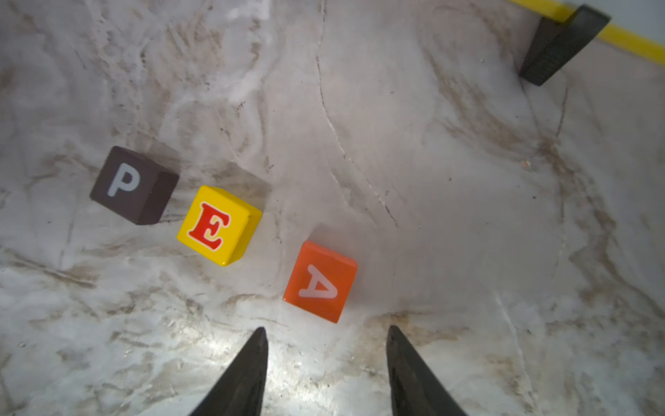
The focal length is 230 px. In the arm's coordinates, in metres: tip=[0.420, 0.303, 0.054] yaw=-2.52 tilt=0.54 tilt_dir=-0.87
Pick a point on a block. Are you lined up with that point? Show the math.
Block: pixel (320, 280)
Going straight down, the gripper lands at: (330, 319)
Offset right in the picture ≈ -0.005 m
Offset up in the picture ≈ 0.017 m
Picture right, in the arm's axes = (cos(yaw), sin(yaw)) = (cos(-2.52), sin(-2.52)) = (-0.813, -0.582)
Picture up, in the arm's axes = (-sin(yaw), cos(yaw)) = (0.582, -0.813)
Move = offset right × picture right + offset up × picture up = -0.005 × (-0.813, -0.582) + 0.017 × (0.582, -0.813) = (0.014, -0.011) m
Goal = tip + move = (0.420, 0.303) + (0.014, -0.011) = (0.434, 0.292) m
Length of the move = √(0.014² + (-0.011)²) = 0.018 m
Lined up (within 0.02 m)? 0.018 < 0.02, so yes
